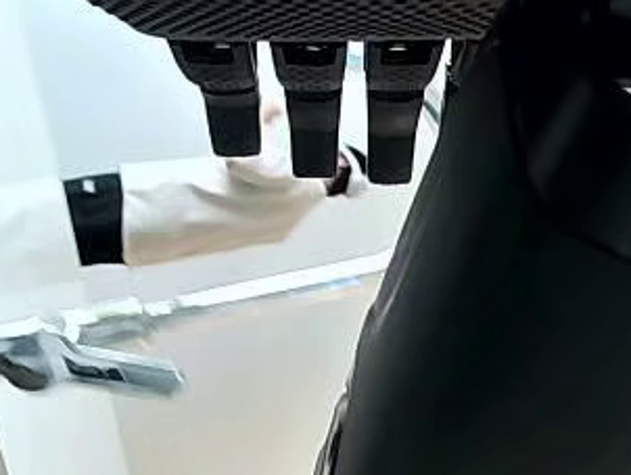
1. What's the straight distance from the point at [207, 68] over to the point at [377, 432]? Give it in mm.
80 millimetres.
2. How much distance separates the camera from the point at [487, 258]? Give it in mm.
63 millimetres.
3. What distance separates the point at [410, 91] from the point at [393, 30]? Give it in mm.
50 millimetres.
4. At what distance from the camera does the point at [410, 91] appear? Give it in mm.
146 millimetres.
